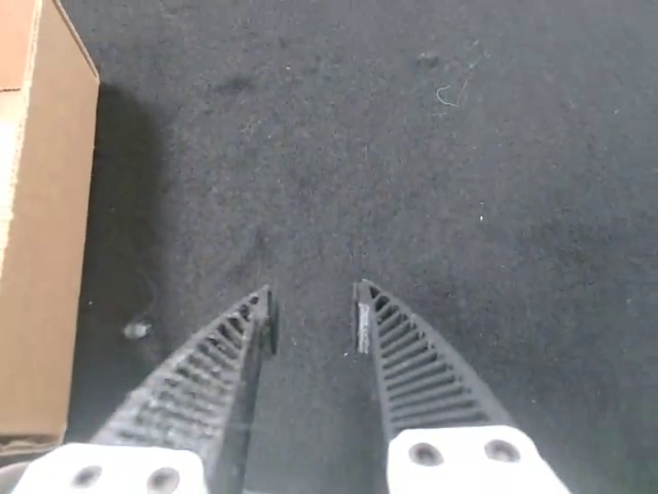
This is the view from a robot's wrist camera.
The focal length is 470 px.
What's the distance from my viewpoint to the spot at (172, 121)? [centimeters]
19.5 centimeters
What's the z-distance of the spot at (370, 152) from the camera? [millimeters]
191 millimeters
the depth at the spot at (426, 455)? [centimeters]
7.9 centimeters
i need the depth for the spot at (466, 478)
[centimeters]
7.3 centimeters
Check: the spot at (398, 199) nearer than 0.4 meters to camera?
yep
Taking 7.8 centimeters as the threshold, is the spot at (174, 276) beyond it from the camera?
yep
